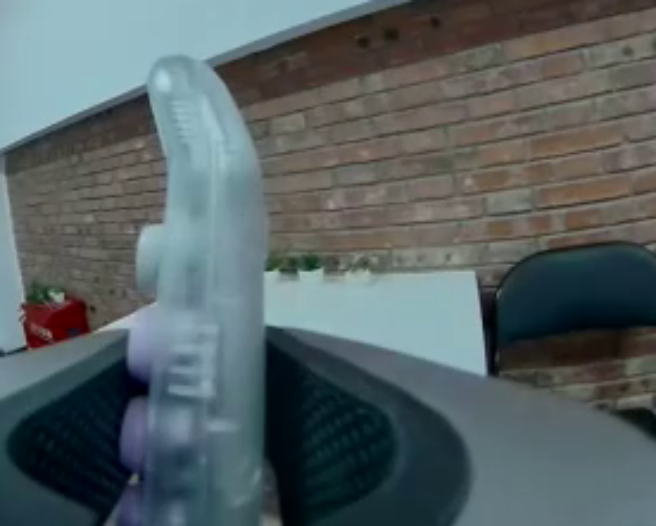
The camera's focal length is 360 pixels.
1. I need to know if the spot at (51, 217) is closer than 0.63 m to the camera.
no
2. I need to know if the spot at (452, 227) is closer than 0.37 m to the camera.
no
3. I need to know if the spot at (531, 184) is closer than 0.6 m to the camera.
no
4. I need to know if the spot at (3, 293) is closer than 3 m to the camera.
yes
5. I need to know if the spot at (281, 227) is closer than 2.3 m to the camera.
yes
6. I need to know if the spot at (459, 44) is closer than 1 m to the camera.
yes
